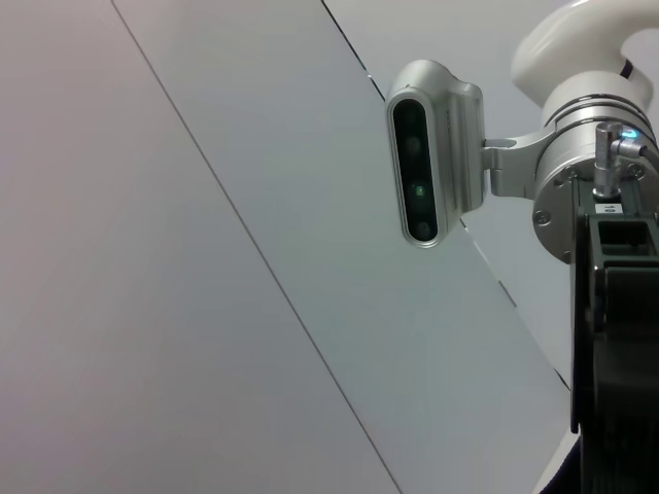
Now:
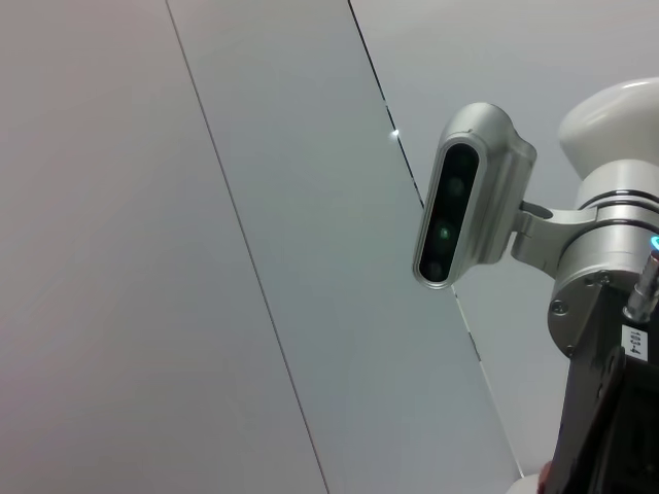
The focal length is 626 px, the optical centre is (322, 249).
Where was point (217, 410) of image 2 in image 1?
[261, 410]
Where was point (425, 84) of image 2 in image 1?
[400, 49]
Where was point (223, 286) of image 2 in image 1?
[242, 291]
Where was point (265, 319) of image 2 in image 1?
[289, 314]
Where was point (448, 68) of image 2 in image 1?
[419, 27]
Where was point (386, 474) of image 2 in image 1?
[443, 438]
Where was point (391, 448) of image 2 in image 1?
[443, 411]
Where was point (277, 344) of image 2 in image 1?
[307, 335]
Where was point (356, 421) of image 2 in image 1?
[402, 392]
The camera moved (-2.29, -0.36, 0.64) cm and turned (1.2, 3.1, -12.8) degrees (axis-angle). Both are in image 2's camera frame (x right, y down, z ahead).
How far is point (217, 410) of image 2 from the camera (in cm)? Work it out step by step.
Same point in image 1: (261, 410)
Lens distortion: small
With the camera's turn undone = (261, 410) rotated by (-1.2, -3.1, 12.8) degrees = (190, 404)
Disparity in x = 190 - 217 = -27 px
Pixels from centre = 190 - 322 = -132 px
Depth = (focal length * move right - pixels from centre * move ahead) / disparity = (626 * (-2.29) - (-132) * 0.64) / (-27) = (-1433.54 - (-84.48)) / (-27) = -1349.06 / (-27) = 50.0 cm
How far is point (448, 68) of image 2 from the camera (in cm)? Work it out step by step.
Same point in image 1: (419, 27)
Lens distortion: small
With the camera's turn undone = (419, 27) rotated by (-1.2, -3.1, 12.8) degrees = (429, 66)
Disparity in x = 429 - 448 = -19 px
Pixels from centre = 429 - 322 = 107 px
Depth = (focal length * move right - pixels from centre * move ahead) / disparity = (626 * (-2.29) - 107 * 0.64) / (-19) = (-1433.54 - 68.48) / (-19) = -1502.02 / (-19) = 79.1 cm
